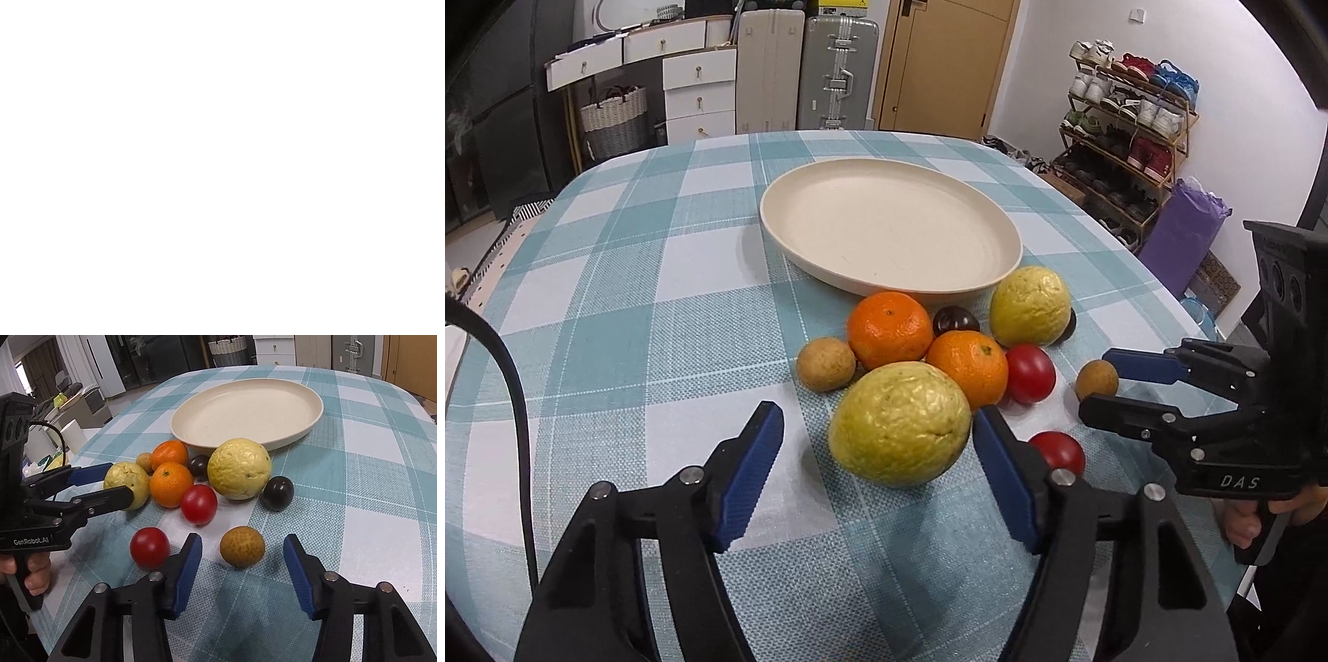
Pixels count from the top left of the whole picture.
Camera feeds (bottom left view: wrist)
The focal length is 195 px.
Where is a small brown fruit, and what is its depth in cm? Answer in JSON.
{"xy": [242, 546], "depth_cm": 11.4}
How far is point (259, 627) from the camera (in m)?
0.101
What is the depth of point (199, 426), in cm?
26.4
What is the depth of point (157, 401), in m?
0.400
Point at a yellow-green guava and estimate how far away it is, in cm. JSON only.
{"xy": [125, 478], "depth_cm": 15.5}
